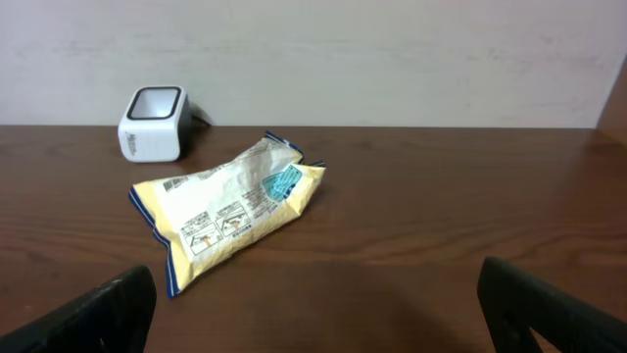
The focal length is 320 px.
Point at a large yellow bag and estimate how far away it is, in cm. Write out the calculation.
Position in the image: (210, 210)
Edges: (157, 239), (323, 172)
Apparent size = √((323 − 157)² + (239 − 172)²) = 179 px
True size ≈ 18.1 cm
Distance = focal length × true size / apparent size = 320 × 18.1 / 179 = 32.4 cm
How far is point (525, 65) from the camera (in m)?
0.538
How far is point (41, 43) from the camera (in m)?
0.537
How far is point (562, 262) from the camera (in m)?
0.312
